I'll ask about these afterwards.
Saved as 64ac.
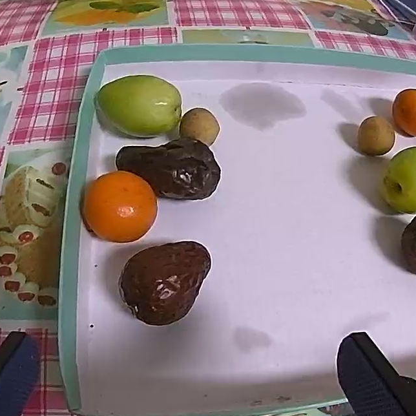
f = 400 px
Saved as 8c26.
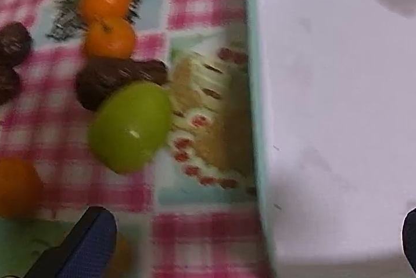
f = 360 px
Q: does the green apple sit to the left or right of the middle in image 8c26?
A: left
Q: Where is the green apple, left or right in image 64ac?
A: right
